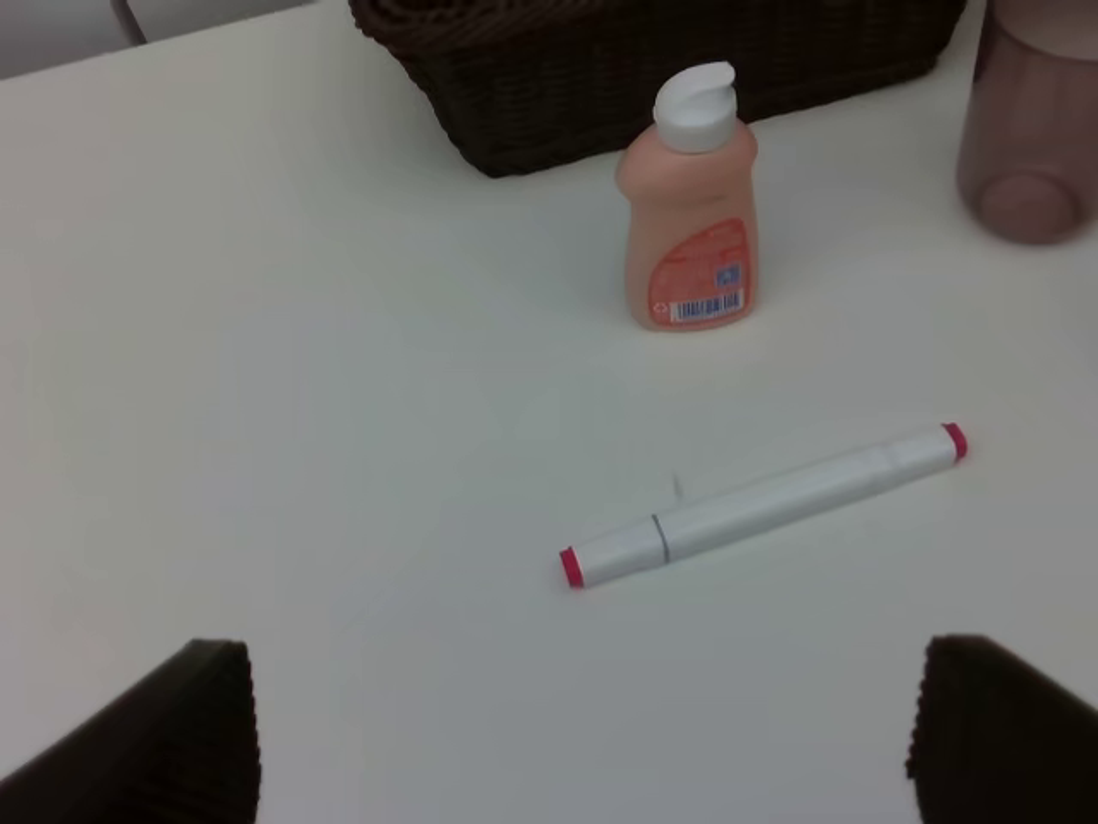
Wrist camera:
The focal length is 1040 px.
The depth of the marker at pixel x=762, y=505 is 0.38 m.
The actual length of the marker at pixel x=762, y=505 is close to 0.16 m.
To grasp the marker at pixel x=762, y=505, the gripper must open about 0.02 m.
